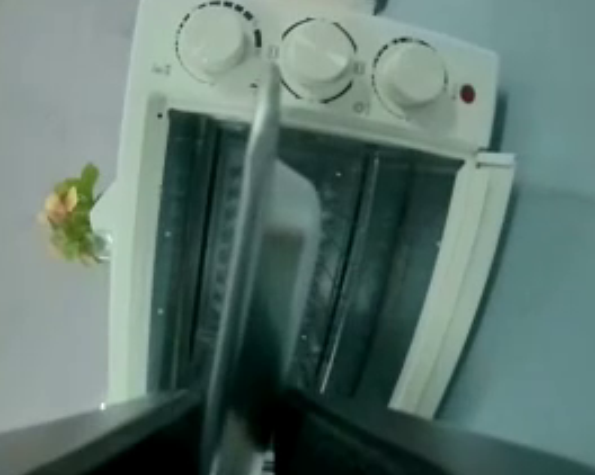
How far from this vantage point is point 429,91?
0.199 metres

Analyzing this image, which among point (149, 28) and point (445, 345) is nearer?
point (149, 28)

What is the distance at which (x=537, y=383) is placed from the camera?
187mm

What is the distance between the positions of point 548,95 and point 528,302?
0.139m

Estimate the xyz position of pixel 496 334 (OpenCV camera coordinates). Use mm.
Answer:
(144, 69, 230)

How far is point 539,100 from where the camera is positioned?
209 millimetres

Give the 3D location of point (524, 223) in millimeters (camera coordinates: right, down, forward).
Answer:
(158, -8, 220)

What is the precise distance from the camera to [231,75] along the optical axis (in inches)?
7.50

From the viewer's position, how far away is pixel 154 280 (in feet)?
0.748

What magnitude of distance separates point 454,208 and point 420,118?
0.241 feet

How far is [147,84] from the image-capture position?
183 mm

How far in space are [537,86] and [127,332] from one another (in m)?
0.342

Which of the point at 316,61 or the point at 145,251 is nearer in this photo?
the point at 316,61

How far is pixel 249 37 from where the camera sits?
0.186 m

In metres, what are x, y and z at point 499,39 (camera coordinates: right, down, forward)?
(0.176, -0.163, 0.248)

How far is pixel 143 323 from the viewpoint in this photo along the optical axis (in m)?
0.228

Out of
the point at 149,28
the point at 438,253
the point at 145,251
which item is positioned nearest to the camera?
the point at 149,28

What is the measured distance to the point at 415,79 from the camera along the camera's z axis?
7.74 inches

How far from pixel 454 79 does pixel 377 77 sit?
0.056 meters

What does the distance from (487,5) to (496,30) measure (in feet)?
0.113

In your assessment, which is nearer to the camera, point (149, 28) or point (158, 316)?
point (149, 28)

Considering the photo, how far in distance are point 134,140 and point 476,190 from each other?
0.762ft

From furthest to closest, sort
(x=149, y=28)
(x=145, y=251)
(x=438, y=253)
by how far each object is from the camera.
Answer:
(x=438, y=253), (x=145, y=251), (x=149, y=28)
